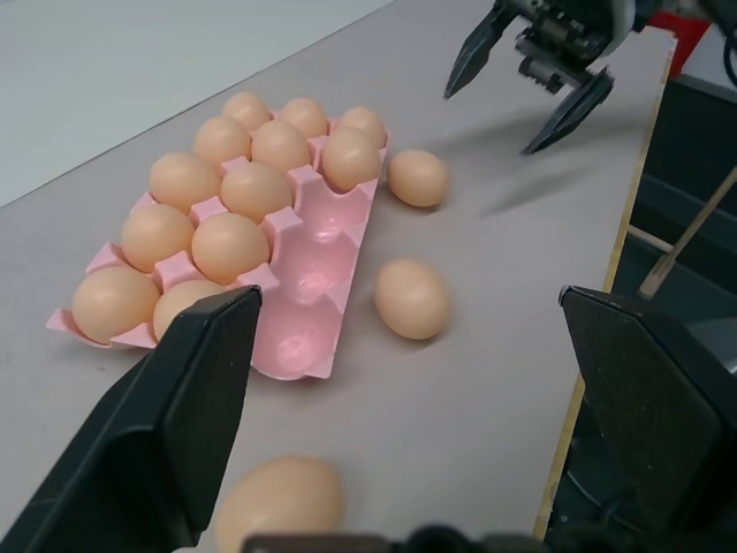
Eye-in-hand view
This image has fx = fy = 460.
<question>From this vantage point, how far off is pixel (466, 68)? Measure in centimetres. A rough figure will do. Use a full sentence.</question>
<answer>Pixel (466, 68) appears at a camera distance of 33 cm.</answer>
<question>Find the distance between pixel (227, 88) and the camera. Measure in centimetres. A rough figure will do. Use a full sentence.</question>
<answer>The image puts pixel (227, 88) at a depth of 43 cm.</answer>
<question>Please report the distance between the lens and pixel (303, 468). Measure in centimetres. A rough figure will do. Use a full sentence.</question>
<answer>The distance from the camera to pixel (303, 468) is 17 cm.</answer>
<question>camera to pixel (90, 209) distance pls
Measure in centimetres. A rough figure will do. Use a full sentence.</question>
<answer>The camera is separated from pixel (90, 209) by 30 cm.</answer>
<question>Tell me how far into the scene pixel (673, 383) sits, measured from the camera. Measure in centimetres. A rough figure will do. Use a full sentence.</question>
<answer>The range from the camera to pixel (673, 383) is 7 cm.</answer>
